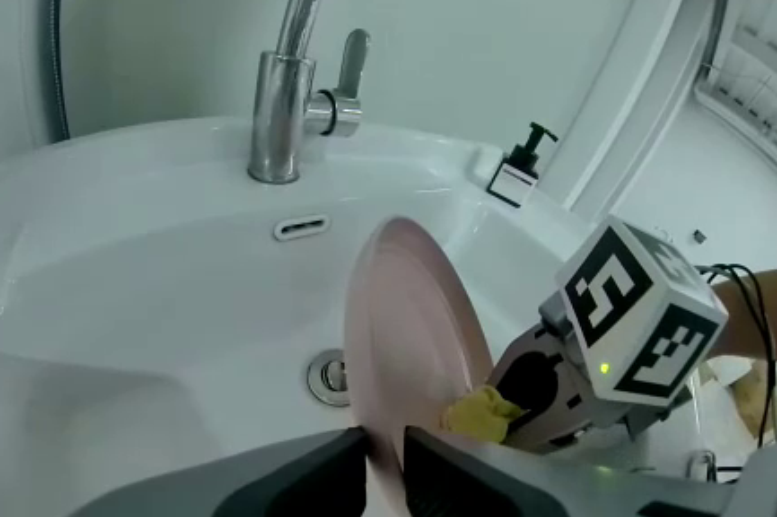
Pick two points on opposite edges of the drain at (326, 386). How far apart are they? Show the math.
Real size ≈ 5.4 cm
Edge pixels: (322, 353), (329, 405)
Size in pixels = √((329 - 322)² + (405 - 353)²) = 52 px
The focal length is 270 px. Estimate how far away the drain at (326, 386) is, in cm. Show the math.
Depth = focal length × real size / size in pixels = 270 × 5.4 / 52 = 28.0 cm
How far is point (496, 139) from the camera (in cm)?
74.4
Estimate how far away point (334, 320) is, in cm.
31.1
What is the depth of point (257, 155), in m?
0.211
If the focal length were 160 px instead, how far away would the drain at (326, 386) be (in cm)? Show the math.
Depth = focal length × real size / size in pixels = 160 × 5.4 / 52 = 16.6 cm
